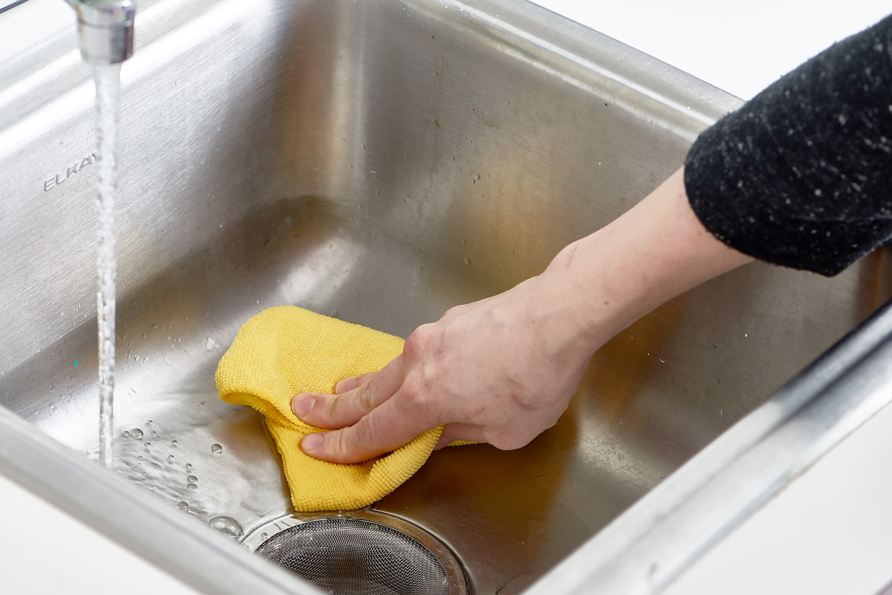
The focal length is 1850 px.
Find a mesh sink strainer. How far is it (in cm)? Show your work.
Location: (368, 563)
Opposite edges: (251, 532), (468, 594)
Apparent size = sqrt((468 - 251)^2 + (594 - 532)^2) = 226 px
Real size: about 11.2 cm
Distance from the camera = focal length * real size / apparent size = 1850 * 11.2 / 226 = 91.7 cm
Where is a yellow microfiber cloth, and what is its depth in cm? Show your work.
Location: (314, 368)
Opposite edges: (260, 313), (376, 499)
Apparent size = sqrt((376 - 260)^2 + (499 - 313)^2) = 219 px
Real size: about 11.5 cm
Distance from the camera = focal length * real size / apparent size = 1850 * 11.5 / 219 = 97.1 cm
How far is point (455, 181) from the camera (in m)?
1.018
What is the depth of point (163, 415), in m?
0.990
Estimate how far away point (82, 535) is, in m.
0.697
